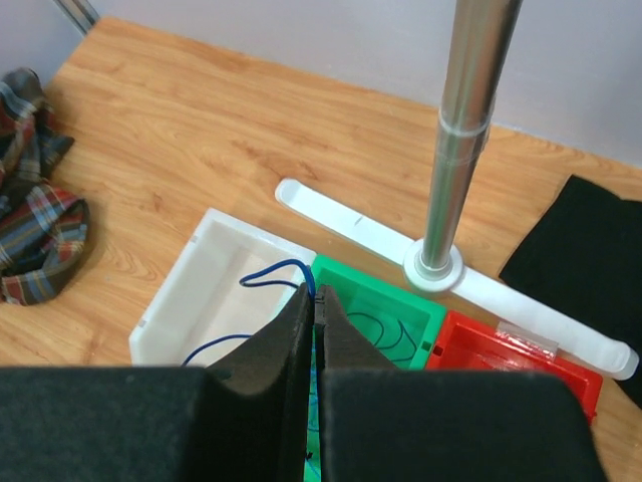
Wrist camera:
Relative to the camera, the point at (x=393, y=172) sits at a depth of 486 mm.
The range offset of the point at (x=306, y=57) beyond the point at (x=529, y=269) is 137 mm.
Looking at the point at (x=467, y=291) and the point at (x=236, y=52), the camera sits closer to the point at (x=467, y=291).
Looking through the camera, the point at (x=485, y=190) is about 457 mm away.
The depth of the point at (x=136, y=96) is 606 mm.
